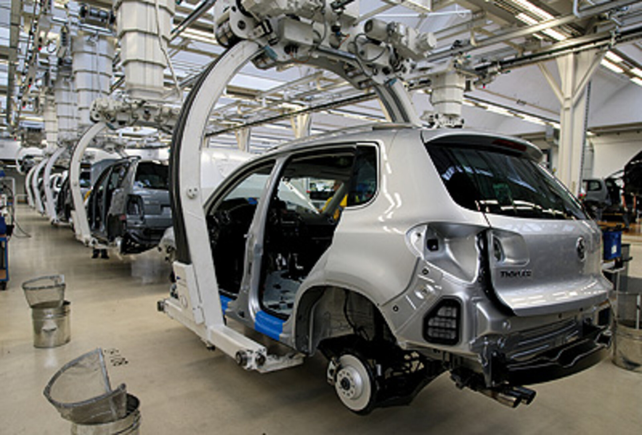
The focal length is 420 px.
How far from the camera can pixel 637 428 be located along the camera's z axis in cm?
235

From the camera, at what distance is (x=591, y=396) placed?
273 cm

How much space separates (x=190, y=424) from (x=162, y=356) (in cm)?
110

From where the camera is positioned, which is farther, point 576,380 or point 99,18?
point 99,18

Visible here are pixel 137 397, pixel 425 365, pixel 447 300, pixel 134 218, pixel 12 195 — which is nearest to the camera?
pixel 447 300

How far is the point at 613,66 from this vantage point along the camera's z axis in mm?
9852

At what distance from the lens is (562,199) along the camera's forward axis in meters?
2.19

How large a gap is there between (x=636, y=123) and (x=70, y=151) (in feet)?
72.1

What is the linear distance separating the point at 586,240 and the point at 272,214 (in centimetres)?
184

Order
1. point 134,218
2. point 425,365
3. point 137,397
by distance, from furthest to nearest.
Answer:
point 134,218, point 137,397, point 425,365

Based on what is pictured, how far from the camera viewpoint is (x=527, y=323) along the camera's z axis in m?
1.75

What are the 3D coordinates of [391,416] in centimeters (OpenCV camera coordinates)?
(41, 115, 242)

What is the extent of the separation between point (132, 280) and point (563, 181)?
8622mm

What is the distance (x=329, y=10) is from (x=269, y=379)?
2.64 meters

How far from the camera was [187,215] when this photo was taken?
8.79 feet

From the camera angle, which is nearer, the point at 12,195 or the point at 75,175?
the point at 75,175

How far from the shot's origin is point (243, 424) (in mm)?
2334

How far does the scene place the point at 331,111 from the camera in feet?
48.4

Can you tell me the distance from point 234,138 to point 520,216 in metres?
28.5

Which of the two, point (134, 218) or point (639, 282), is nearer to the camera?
point (639, 282)

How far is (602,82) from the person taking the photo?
57.7 ft

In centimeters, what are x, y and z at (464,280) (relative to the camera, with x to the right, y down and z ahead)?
(56, 24, 163)

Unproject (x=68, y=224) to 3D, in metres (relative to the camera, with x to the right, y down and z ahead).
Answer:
(-7.01, 0.19, 11.64)
